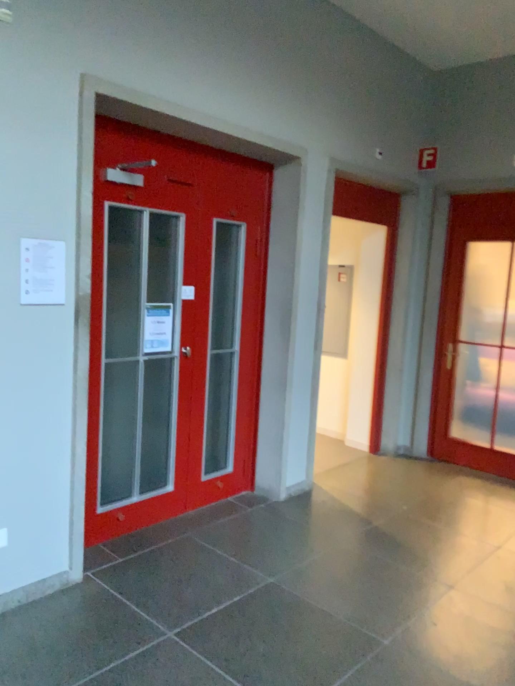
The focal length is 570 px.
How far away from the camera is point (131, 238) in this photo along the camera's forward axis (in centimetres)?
318

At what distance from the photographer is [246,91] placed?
3.39m

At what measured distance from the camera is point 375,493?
4.39 metres

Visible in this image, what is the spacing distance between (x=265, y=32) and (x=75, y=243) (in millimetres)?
1848

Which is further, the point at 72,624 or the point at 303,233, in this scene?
the point at 303,233

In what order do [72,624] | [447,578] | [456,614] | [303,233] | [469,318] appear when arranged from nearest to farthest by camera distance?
[72,624], [456,614], [447,578], [303,233], [469,318]

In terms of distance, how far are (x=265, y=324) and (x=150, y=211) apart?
3.94 feet

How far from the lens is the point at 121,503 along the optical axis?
335 cm

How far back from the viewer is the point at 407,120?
479cm

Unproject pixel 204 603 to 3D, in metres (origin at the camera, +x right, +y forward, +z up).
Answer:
(-0.26, 2.78, -1.31)

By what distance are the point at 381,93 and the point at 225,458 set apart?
3026 mm

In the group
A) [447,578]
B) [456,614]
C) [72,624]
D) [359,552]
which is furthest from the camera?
[359,552]

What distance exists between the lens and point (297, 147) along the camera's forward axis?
12.4ft

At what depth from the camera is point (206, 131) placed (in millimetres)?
3215

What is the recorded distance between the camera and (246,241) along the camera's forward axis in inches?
154

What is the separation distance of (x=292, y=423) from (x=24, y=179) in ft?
8.16

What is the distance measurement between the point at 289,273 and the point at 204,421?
3.89 ft

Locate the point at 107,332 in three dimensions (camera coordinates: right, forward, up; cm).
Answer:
(-83, 316, 2)

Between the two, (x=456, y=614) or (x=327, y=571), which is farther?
(x=327, y=571)

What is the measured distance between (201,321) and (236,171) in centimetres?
103

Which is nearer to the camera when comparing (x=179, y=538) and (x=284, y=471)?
(x=179, y=538)

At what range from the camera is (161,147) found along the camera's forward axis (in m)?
3.27

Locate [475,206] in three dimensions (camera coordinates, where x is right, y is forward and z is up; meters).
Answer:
(1.89, 4.91, 1.12)
